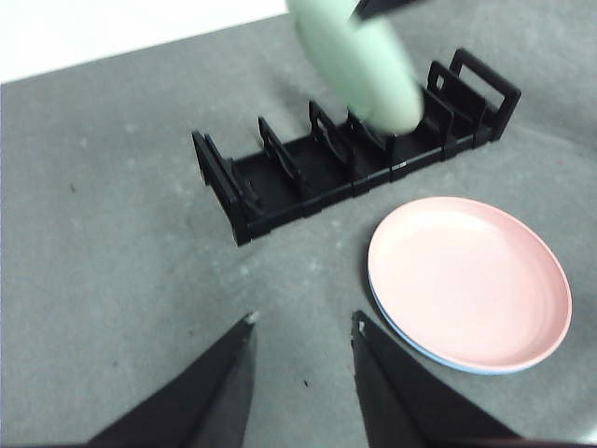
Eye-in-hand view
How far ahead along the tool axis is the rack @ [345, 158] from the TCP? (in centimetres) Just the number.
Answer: 40.8
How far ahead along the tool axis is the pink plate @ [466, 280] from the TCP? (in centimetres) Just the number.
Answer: 30.6
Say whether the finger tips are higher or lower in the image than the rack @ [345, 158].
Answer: lower
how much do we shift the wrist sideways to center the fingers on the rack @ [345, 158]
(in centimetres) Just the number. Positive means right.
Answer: 4.8
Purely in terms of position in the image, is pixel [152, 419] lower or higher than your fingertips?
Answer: lower
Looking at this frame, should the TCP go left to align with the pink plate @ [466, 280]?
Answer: no
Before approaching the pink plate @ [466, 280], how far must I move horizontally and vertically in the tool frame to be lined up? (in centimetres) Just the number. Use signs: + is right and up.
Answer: [17.4, -14.7]
